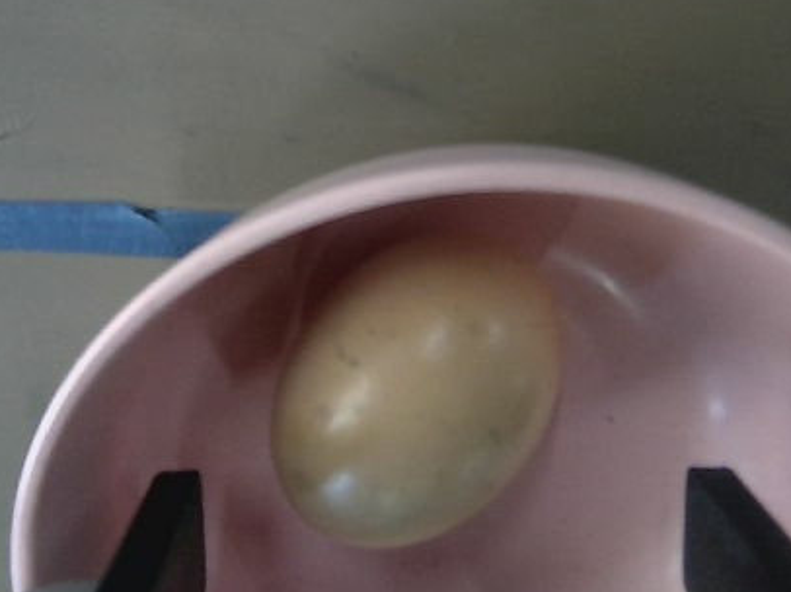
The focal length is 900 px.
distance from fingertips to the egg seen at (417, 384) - 3.4 cm.
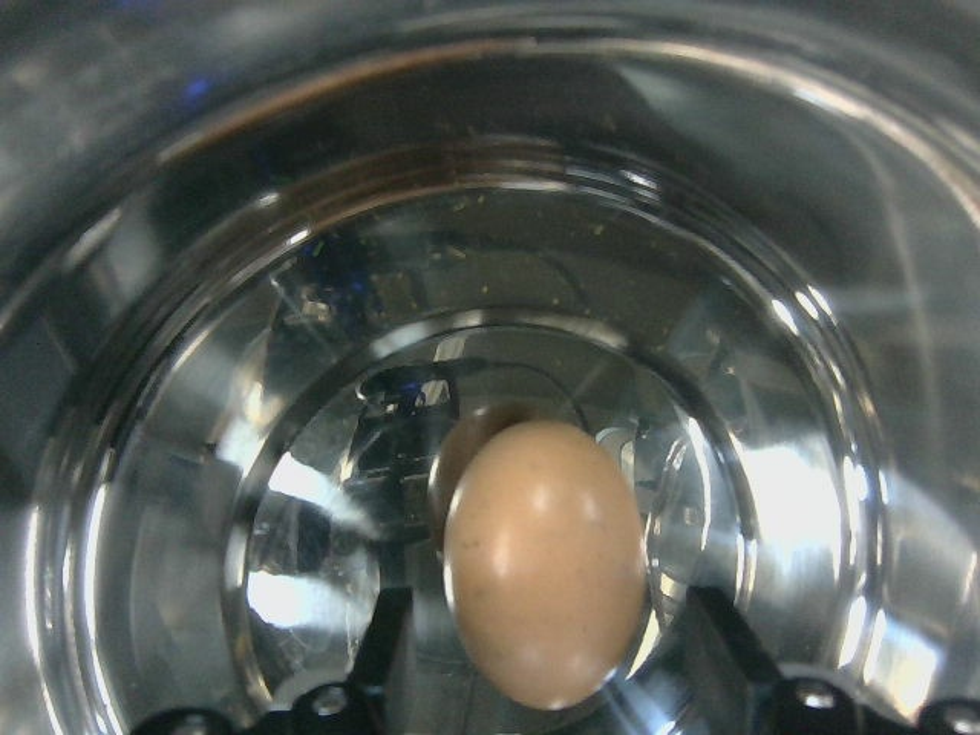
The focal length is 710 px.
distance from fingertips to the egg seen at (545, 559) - 3.3 cm.
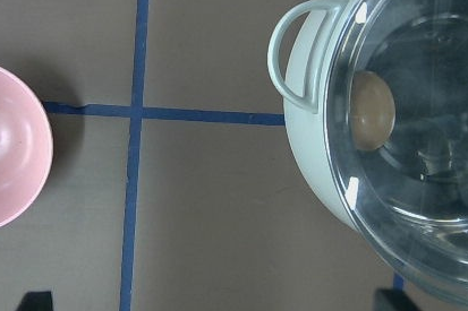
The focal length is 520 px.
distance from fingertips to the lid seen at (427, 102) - 32.7 cm.
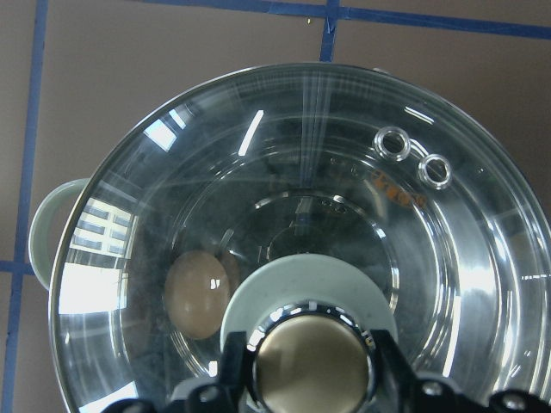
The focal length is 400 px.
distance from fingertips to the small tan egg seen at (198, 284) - 11.9 cm.
